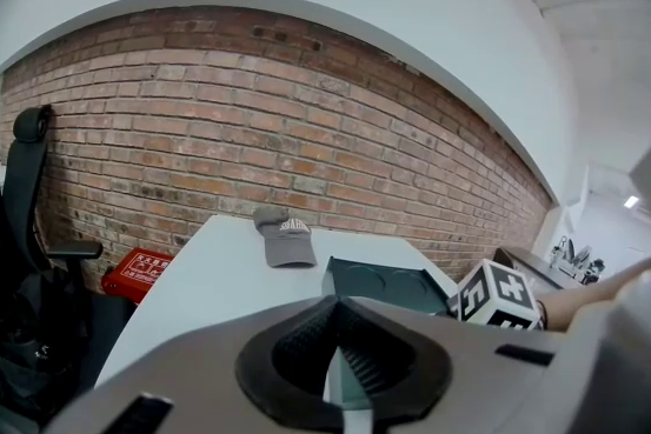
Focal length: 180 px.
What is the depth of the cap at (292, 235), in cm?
47.3
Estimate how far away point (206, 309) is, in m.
0.240
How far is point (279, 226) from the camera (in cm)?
44.9
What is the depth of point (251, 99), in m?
0.471
